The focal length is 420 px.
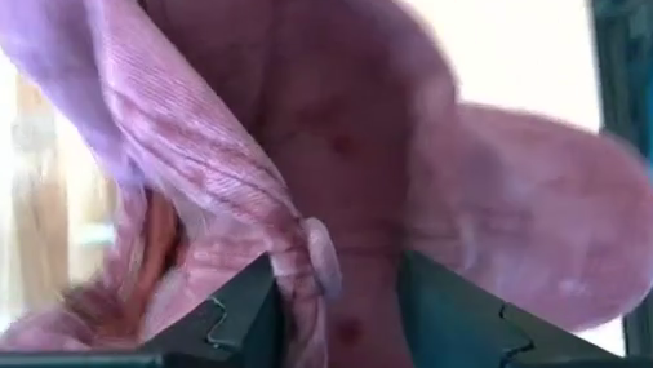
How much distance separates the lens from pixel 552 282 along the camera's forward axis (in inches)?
8.98

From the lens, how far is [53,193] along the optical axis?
0.936ft

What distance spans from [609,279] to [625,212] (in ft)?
0.124

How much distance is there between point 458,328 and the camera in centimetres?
7.3

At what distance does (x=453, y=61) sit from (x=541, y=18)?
65 mm

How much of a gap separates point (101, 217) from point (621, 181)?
1.061 ft

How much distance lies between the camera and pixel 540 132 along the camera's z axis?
24.7 centimetres

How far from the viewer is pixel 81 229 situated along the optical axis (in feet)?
0.925

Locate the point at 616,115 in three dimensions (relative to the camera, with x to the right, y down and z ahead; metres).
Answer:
(0.188, -0.044, 0.276)

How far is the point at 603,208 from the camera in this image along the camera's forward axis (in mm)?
232

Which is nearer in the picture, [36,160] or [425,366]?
[425,366]

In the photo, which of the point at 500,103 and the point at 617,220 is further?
the point at 500,103

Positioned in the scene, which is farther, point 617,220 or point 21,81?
point 21,81

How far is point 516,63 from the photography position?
11.18 inches

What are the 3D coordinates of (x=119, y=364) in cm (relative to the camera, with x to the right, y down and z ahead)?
(-1.7, 1.5, 3.3)

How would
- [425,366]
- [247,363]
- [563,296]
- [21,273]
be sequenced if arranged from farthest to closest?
1. [21,273]
2. [563,296]
3. [425,366]
4. [247,363]

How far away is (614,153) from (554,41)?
90mm

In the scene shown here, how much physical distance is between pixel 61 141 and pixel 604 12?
37.6 cm

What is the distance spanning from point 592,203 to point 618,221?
0.017 meters

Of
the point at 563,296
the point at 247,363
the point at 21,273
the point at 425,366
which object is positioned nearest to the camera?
the point at 247,363

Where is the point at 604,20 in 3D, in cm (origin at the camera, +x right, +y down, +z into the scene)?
(18.0, -10.6, 27.8)

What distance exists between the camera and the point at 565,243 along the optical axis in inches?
9.06

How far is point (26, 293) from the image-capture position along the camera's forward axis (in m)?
0.278
